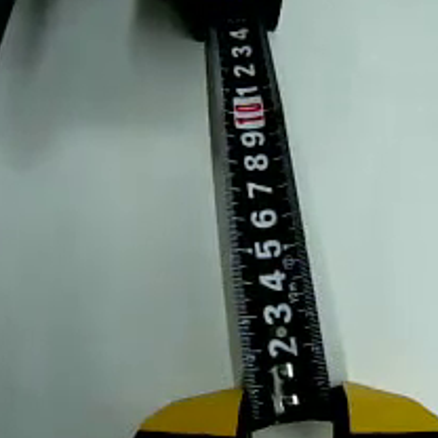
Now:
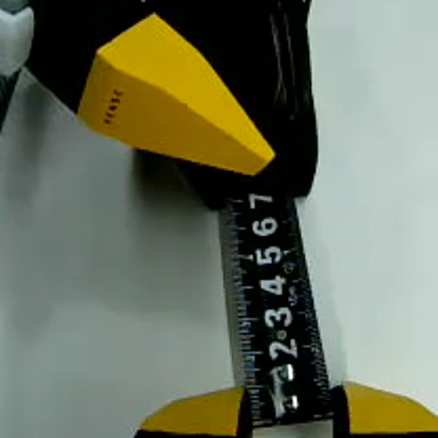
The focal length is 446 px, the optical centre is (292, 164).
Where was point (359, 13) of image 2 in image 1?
out of view
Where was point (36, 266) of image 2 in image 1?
[42, 113]
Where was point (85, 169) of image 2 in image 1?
[88, 34]
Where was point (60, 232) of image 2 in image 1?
[64, 83]
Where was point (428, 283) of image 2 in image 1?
[386, 107]
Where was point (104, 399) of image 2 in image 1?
[97, 215]
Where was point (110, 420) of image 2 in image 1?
[101, 233]
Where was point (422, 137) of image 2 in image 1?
[381, 0]
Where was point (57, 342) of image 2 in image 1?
[57, 172]
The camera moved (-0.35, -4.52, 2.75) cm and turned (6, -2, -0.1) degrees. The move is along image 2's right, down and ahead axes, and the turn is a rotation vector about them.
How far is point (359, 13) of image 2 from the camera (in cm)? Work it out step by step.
In image 1: out of view, so can't triangulate
Depth: about 21.4 cm
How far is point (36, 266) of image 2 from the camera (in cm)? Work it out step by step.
In image 1: (42, 113)
Lens distortion: too large to triangulate
Depth: about 15.4 cm
